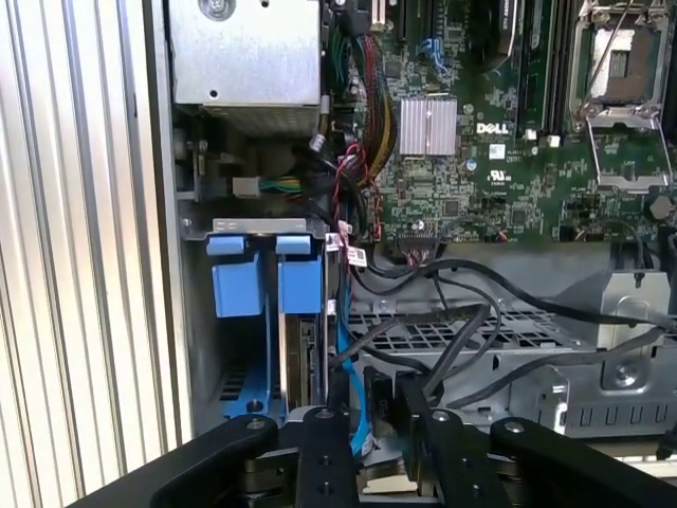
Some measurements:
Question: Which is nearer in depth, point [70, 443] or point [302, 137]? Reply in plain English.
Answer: I'd say point [302, 137].

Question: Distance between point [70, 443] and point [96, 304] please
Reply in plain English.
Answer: Estimated: 132 mm.

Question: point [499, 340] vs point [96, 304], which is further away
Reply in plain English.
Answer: Point [96, 304] is the farther one.

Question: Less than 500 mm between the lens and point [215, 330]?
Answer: yep

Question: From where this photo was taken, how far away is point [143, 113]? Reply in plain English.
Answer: 332 mm.

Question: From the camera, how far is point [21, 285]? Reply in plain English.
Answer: Point [21, 285] sits about 345 mm away.

